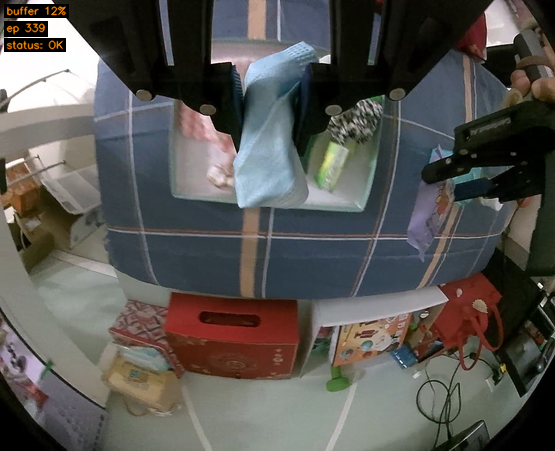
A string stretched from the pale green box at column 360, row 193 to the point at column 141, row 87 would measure 325 mm.
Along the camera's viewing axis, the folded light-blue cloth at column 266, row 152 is 102 mm out.
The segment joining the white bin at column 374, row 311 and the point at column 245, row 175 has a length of 475 mm.
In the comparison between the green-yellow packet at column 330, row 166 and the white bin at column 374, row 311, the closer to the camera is the green-yellow packet.
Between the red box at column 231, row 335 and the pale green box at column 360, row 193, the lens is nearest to the pale green box.
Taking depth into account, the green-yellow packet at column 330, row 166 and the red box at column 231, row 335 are 415 mm apart.
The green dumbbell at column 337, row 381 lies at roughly 447 mm from the camera.
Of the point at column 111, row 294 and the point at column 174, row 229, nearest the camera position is the point at column 174, row 229.
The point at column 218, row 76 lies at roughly 65 mm from the camera.
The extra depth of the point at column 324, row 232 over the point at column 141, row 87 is 292 mm.
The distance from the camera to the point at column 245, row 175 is 106 mm.
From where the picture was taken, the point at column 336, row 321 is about 404 mm away.
